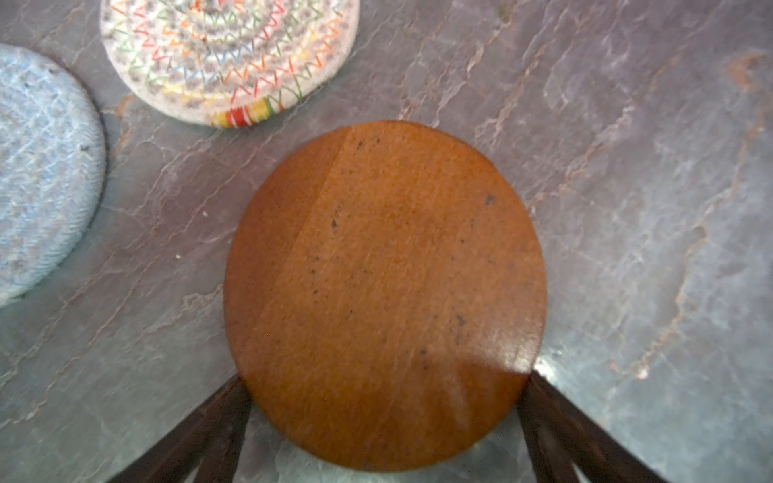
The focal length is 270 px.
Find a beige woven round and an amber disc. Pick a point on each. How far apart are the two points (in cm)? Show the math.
Beige woven round: pixel (221, 62), depth ~ 11.1 cm
Amber disc: pixel (387, 294), depth ~ 8.7 cm
Difference in the image plane ~ 10.7 cm
Depth difference = 11.1 - 8.7 = 2.4 cm
Total distance = sqrt(difference in the image plane**2 + depth difference**2) = sqrt(10.7**2 + 2.4**2) = 11.0 cm
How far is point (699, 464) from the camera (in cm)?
9.3
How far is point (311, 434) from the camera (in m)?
0.084
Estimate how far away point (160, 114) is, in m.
0.115
